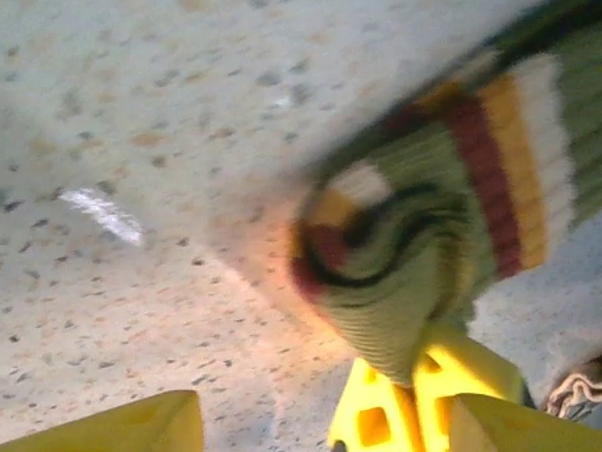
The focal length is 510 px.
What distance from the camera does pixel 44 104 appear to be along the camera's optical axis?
0.084 m

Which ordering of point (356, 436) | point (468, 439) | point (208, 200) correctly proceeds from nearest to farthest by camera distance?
point (468, 439) < point (208, 200) < point (356, 436)

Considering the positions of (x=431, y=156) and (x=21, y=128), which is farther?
(x=431, y=156)

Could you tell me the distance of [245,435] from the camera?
19.8 centimetres

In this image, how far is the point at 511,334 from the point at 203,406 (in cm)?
14.6

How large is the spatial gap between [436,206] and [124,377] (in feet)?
0.314

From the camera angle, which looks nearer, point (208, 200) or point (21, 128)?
point (21, 128)

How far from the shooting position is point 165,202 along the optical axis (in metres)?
0.106

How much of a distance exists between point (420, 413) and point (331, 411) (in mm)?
81

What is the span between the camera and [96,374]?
13.7 centimetres

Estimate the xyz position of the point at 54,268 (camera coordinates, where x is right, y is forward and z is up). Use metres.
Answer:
(-0.051, 0.107, -0.009)

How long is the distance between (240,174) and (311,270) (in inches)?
1.00

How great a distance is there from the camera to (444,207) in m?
0.121

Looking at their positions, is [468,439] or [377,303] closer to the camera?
[468,439]

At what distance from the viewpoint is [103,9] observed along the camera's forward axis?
0.077 meters

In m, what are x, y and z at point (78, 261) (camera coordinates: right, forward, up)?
(-0.046, 0.108, -0.007)

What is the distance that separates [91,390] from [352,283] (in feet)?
0.266

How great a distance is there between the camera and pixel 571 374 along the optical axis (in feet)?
1.029

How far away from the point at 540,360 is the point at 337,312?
216 millimetres

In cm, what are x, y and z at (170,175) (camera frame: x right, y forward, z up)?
(-2.6, 10.2, 1.0)

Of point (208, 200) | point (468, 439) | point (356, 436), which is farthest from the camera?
point (356, 436)

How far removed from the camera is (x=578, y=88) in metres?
0.118

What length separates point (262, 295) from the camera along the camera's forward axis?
0.463 ft
